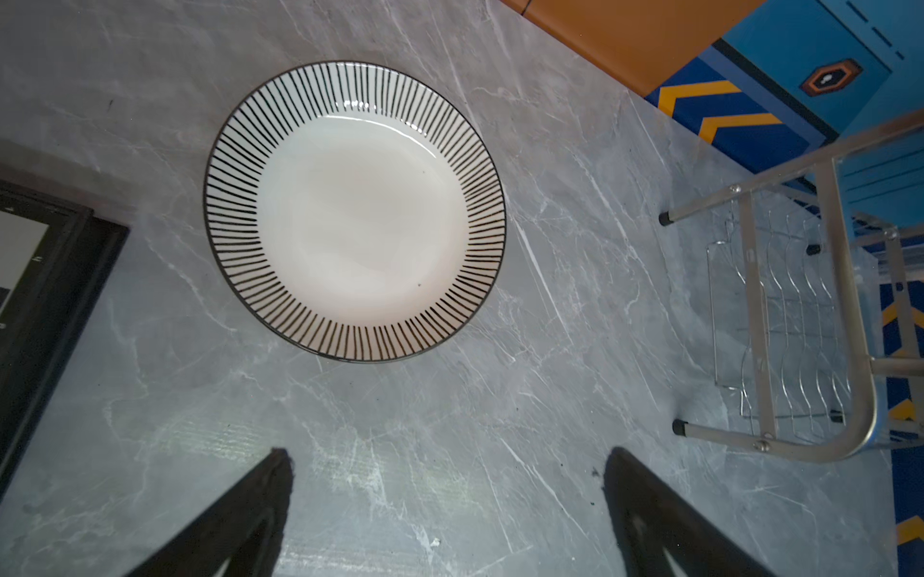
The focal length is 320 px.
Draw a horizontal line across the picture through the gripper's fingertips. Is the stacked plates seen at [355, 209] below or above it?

above

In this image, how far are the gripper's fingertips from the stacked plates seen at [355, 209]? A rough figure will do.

9 inches

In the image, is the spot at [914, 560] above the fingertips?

no

